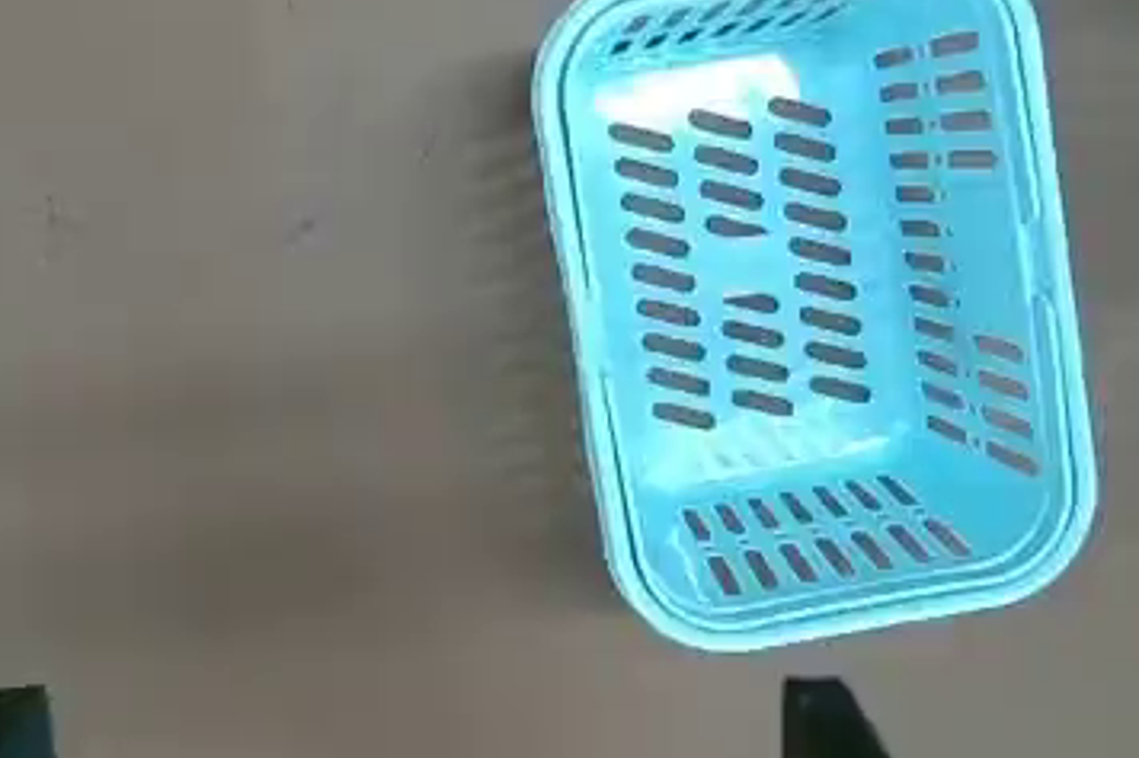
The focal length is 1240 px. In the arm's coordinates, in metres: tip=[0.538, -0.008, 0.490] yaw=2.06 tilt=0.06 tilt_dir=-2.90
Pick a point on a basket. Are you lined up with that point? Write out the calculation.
Basket: pixel (558, 222)
Where the gripper would land: (469, 311)
Error right in the image ≈ 0.037 m
Error up in the image ≈ 0.050 m
Image right, in the arm's axes = (cos(yaw), sin(yaw)) = (cos(2.06), sin(2.06)) = (-0.470, 0.883)
Image up, in the arm's axes = (-sin(yaw), cos(yaw)) = (-0.883, -0.470)
Move = error right * image right + error up * image up = 0.037 * (-0.470, 0.883) + 0.050 * (-0.883, -0.470) = (-0.062, 0.009) m
New position = tip + move = (0.538, -0.008) + (-0.062, 0.009) = (0.476, 0.001) m
Length of the move = sqrt((-0.062)^2 + 0.009^2) = 0.063 m
Lined up (within 0.02 m)? 0.063 >= 0.02, so no
